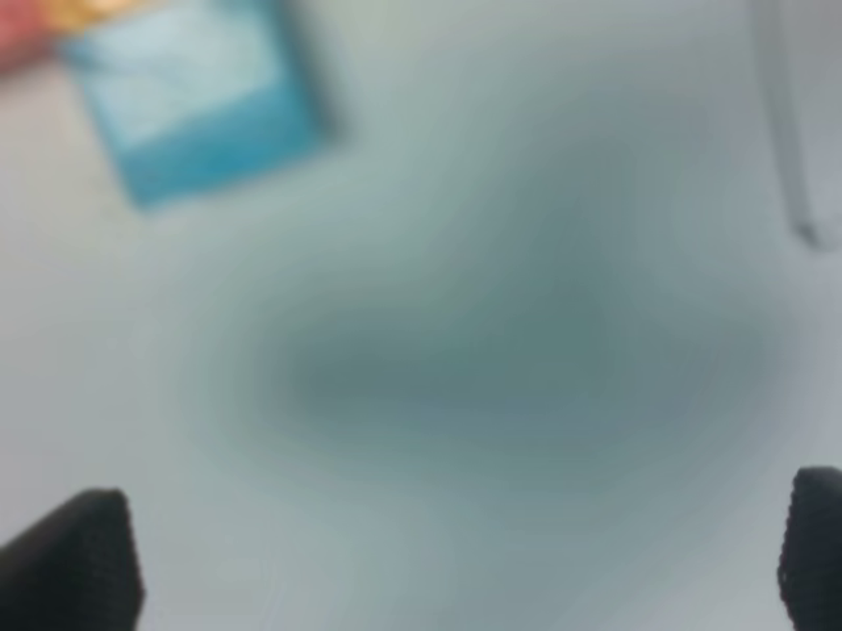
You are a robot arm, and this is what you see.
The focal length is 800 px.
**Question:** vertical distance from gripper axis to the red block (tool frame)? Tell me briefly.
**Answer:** Estimate: 6.3 centimetres up.

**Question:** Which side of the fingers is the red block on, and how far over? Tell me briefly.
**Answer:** About 8.1 centimetres to the left, I think.

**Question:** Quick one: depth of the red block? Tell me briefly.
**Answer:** The red block sits about 16.5 centimetres away.

